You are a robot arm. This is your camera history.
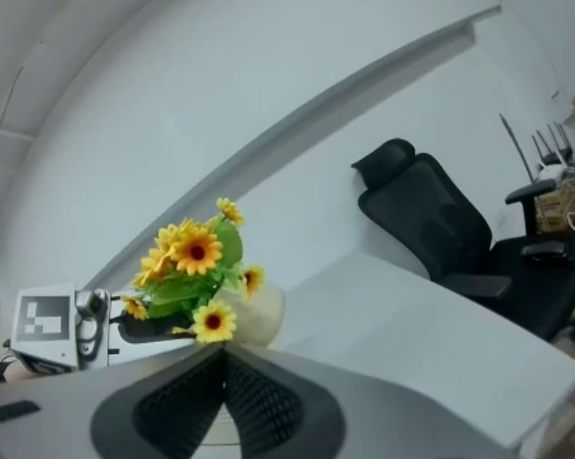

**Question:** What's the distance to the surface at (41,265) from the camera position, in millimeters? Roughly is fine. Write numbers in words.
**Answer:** nine hundred thirteen millimetres

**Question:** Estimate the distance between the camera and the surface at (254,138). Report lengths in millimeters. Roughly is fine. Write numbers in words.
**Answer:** eight hundred eighty-six millimetres

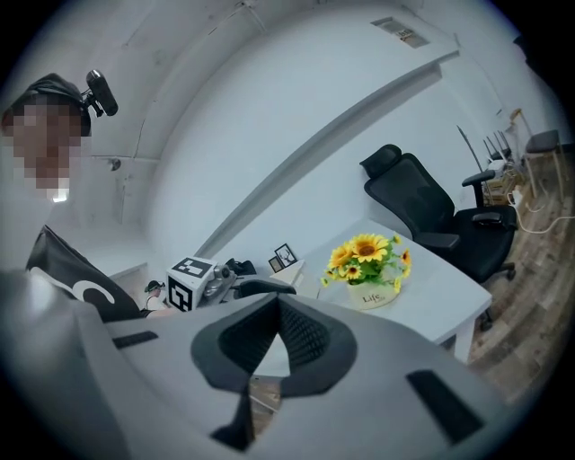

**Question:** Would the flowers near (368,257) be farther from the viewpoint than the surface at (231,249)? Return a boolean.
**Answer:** false

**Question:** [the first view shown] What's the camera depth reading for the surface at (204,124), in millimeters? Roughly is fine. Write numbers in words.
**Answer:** eight hundred eighty-five millimetres

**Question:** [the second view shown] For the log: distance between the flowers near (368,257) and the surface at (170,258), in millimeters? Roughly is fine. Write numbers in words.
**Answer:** two thousand three hundred ninety-nine millimetres

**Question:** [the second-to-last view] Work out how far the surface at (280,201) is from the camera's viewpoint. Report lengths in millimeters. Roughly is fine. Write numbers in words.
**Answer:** one thousand thirty-two millimetres

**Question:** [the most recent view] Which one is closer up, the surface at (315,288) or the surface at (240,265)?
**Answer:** the surface at (315,288)

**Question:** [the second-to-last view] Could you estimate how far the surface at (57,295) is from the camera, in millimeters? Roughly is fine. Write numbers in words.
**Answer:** one hundred fifteen millimetres

